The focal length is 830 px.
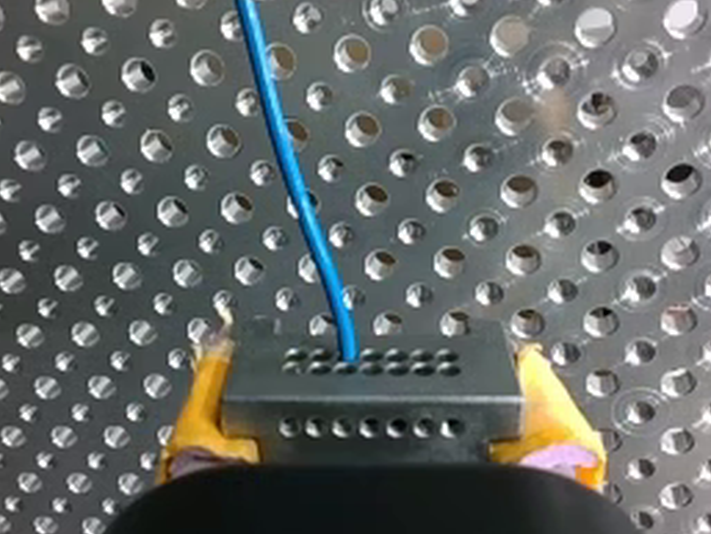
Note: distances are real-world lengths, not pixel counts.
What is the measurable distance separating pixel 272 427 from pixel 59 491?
21.5 cm

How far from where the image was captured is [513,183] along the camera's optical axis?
0.735ft

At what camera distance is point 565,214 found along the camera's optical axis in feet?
0.737

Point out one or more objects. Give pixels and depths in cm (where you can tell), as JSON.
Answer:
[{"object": "blue cable", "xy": [280, 145]}, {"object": "dark connector", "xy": [372, 388], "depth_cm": 11.8}]

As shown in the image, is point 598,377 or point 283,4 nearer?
point 283,4

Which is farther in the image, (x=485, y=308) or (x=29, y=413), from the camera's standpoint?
(x=29, y=413)

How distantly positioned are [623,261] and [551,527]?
0.159m

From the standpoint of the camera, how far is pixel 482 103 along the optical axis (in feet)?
0.701

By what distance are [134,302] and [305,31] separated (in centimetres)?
10.3

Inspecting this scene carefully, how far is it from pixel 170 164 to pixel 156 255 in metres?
0.031

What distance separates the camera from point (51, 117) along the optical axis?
24.2cm

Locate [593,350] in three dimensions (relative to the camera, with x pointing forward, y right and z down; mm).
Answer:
(237, 68, 24)

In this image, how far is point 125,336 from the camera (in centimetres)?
26.7

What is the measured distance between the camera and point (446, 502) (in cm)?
8.0

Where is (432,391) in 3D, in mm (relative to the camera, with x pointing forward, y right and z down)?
(117, 11, 18)

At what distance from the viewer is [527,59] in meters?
0.207

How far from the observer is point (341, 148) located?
22.6cm
